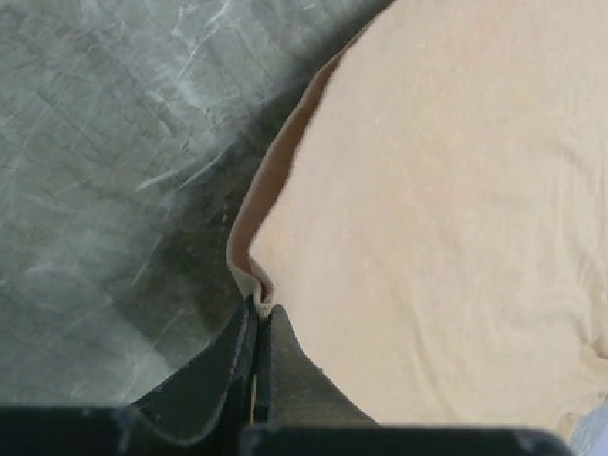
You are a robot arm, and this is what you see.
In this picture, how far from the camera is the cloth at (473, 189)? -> Approximately 34.2 centimeters.
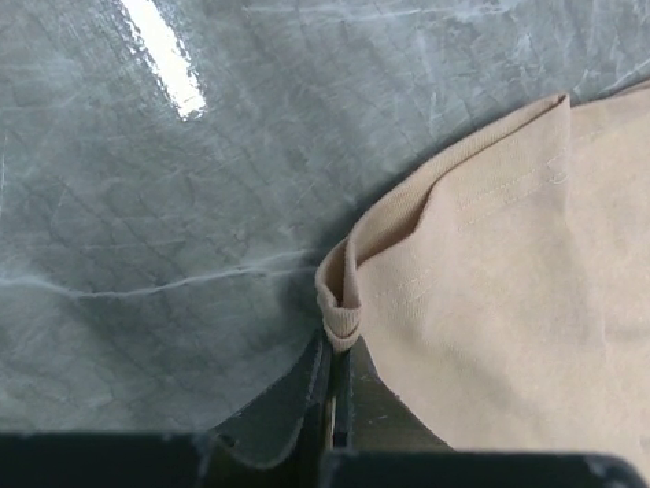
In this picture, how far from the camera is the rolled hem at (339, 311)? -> Approximately 15.0 centimeters.
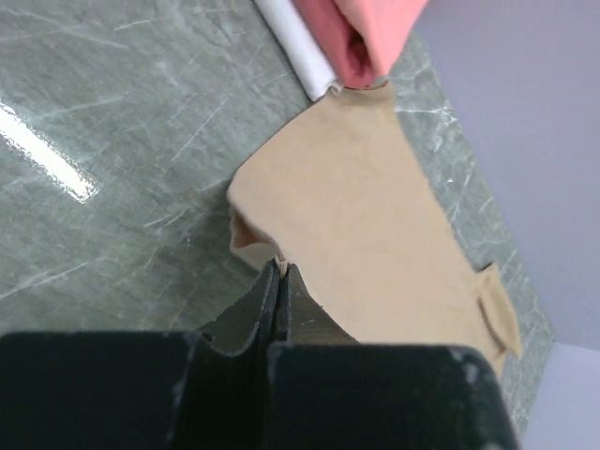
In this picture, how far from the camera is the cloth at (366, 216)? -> Approximately 45.2 centimeters.
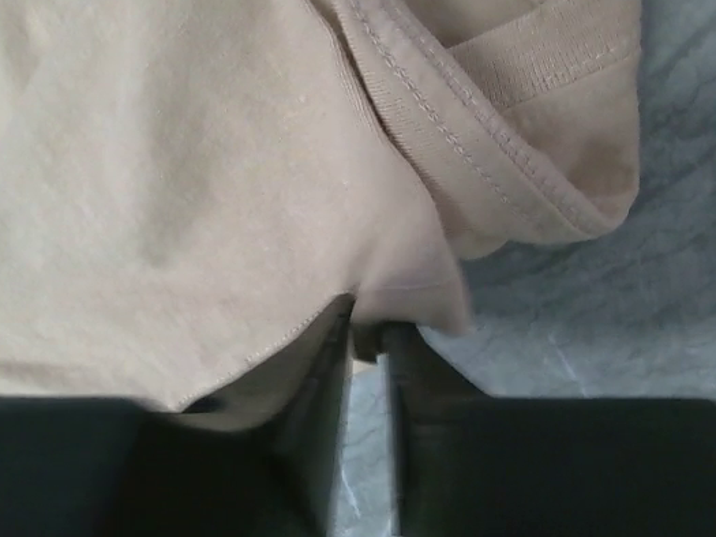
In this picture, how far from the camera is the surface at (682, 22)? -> Approximately 10.7 centimeters.
